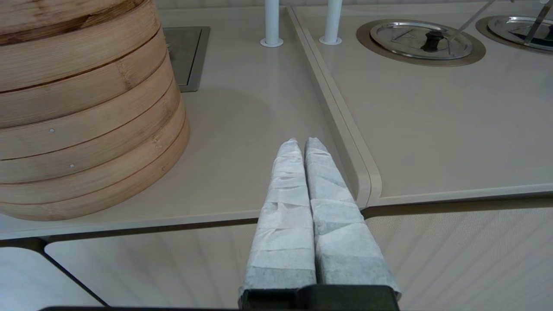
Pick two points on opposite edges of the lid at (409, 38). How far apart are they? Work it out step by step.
True span ≈ 18.2 cm
Edges: (371, 34), (471, 45)
Span in the image = √((471 - 371)² + (45 - 34)²) = 101 px
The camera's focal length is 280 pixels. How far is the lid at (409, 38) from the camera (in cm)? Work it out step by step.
Distance from the camera = focal length × true span / span in the image = 280 × 18.2 / 101 = 50.5 cm
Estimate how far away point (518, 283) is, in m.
0.407
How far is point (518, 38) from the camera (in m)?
0.515
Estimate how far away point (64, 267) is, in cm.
30.2
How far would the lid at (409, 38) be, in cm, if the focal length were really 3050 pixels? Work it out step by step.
Distance from the camera = focal length × true span / span in the image = 3050 × 18.2 / 101 = 549.6 cm
